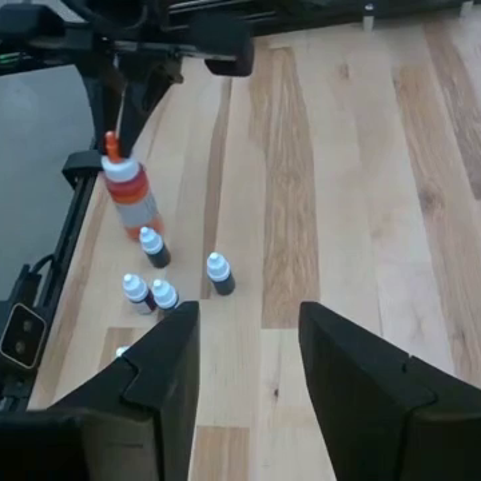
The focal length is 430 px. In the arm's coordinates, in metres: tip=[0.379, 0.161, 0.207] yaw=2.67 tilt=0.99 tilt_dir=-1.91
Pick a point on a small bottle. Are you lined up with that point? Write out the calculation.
Small bottle: at (155, 247)
Where the gripper would land if it went straight down: (289, 462)
Error right in the image ≈ -0.094 m
Error up in the image ≈ 0.165 m
Image right, in the arm's axes = (cos(yaw), sin(yaw)) = (cos(2.67), sin(2.67)) = (-0.891, 0.454)
Image up, in the arm's axes = (-sin(yaw), cos(yaw)) = (-0.454, -0.891)
Move = error right × image right + error up × image up = -0.094 × (-0.891, 0.454) + 0.165 × (-0.454, -0.891) = (0.009, -0.190) m
Target = tip + move = (0.379, 0.161) + (0.009, -0.190) = (0.388, -0.029) m
Length of the move = √(0.009² + (-0.190)²) = 0.190 m
Lined up (within 0.02 m)? 0.190 ≥ 0.02, so no
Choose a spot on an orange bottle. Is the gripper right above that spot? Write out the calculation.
Orange bottle: at (128, 186)
Where the gripper would land if it went straight down: (289, 462)
Error right in the image ≈ -0.103 m
Error up in the image ≈ 0.192 m
Image right, in the arm's axes = (cos(yaw), sin(yaw)) = (cos(2.67), sin(2.67)) = (-0.891, 0.454)
Image up, in the arm's axes = (-sin(yaw), cos(yaw)) = (-0.454, -0.891)
Move = error right × image right + error up × image up = -0.103 × (-0.891, 0.454) + 0.192 × (-0.454, -0.891) = (0.005, -0.218) m
Target = tip + move = (0.379, 0.161) + (0.005, -0.218) = (0.384, -0.057) m
Length of the move = √(0.005² + (-0.218)²) = 0.218 m
Lined up (within 0.02 m)? 0.218 ≥ 0.02, so no
